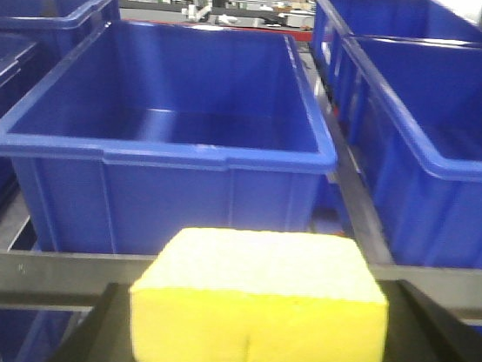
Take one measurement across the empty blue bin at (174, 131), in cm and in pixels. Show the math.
True size ≈ 36.2 cm
Opposite edges: (8, 157), (318, 109)
Size in the image = √((318 − 8)² + (157 − 109)²) = 314 px
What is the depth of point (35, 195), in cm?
46.8
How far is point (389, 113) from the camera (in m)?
0.58
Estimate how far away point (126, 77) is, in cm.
85.3
